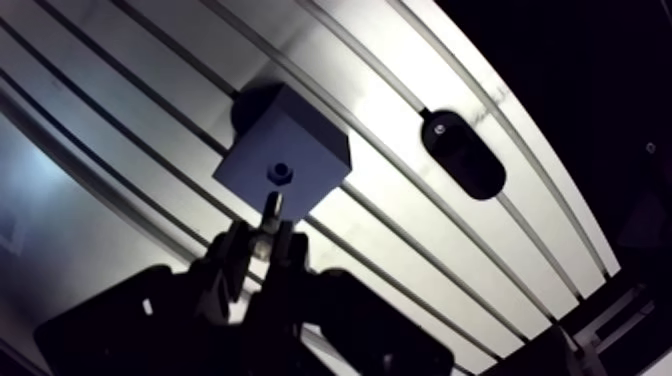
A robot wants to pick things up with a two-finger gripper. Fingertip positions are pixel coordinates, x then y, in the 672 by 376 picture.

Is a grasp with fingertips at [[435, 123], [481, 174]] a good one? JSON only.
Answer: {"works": false, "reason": "too_narrow"}

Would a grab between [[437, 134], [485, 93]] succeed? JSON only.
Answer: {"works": false, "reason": "finger_hits_object"}

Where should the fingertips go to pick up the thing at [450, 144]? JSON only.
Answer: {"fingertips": [[440, 186], [496, 133]]}

